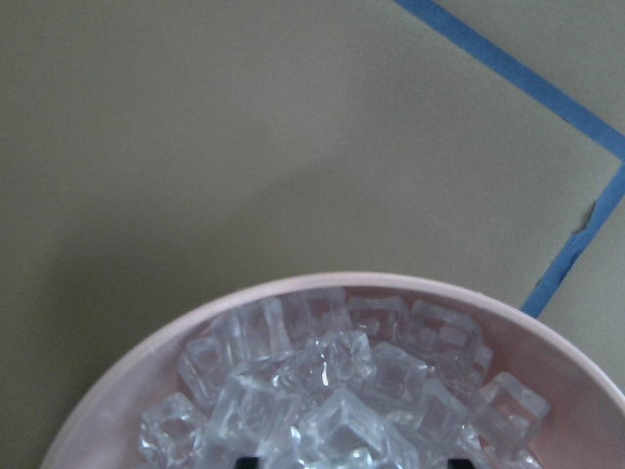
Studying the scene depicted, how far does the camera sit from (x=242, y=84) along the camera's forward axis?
0.212m

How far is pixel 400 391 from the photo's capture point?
0.173 m

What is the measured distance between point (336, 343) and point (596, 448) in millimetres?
96

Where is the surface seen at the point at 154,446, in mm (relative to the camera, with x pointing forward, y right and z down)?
(177, -62, 84)

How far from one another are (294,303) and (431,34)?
5.52 inches

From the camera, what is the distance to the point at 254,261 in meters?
0.221

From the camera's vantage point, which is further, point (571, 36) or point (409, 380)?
point (571, 36)

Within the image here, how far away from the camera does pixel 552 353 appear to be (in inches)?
5.34

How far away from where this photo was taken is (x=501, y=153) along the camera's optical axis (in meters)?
0.217

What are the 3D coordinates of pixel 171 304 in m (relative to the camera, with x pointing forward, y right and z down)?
(0.222, -0.070, 0.035)

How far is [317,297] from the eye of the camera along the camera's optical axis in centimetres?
17.5

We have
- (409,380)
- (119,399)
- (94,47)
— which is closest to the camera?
(119,399)

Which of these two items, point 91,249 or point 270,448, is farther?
point 91,249

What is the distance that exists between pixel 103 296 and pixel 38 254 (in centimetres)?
3.7

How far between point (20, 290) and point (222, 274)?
99 mm

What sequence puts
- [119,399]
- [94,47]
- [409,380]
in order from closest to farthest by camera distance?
[119,399] → [409,380] → [94,47]

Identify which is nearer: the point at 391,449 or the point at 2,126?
the point at 391,449

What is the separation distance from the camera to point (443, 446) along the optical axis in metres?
0.174

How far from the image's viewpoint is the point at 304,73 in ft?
0.696

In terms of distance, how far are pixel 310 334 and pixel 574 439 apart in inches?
4.13

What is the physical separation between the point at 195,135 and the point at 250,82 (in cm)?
3.6

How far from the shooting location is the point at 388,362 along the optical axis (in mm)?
174

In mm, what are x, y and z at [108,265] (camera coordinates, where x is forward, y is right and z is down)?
(220, -100, 16)
